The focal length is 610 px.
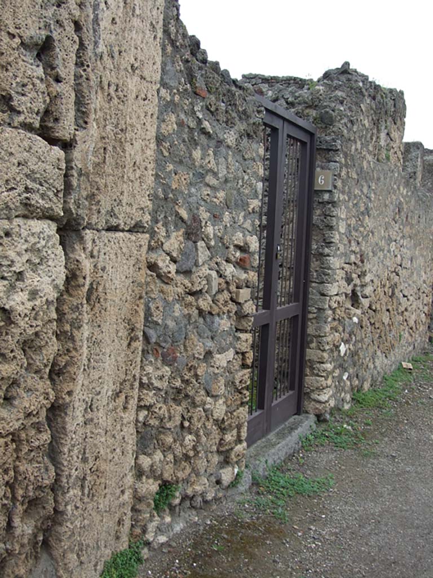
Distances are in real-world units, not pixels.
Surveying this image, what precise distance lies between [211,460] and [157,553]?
2.02ft

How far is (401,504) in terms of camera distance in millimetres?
3979

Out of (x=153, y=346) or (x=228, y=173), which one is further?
(x=228, y=173)

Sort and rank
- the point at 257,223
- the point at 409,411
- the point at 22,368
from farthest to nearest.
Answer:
the point at 409,411
the point at 257,223
the point at 22,368

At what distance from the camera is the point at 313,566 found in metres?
3.11

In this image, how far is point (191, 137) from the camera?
9.62 feet

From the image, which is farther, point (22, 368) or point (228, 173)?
point (228, 173)

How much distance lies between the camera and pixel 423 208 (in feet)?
28.9

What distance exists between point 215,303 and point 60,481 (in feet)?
4.39

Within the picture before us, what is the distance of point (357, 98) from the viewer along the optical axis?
557cm

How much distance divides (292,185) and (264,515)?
2.71m

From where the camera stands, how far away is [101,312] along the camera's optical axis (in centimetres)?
232

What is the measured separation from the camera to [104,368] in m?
2.37

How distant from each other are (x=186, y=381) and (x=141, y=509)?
0.63 meters

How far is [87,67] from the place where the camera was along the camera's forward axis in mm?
2057

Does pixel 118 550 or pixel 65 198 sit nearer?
pixel 65 198

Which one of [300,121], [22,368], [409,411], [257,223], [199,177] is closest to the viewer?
[22,368]

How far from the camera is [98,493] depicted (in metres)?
2.41

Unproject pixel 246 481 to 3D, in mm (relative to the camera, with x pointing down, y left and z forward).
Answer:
(1192, -183, 3760)

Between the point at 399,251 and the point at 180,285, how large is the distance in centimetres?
541

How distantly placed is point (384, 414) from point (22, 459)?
14.9ft

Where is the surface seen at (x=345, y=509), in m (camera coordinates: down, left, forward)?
(1.39, -0.82, 3.83)

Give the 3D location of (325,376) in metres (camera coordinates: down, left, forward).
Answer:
(0.76, -0.94, 5.27)
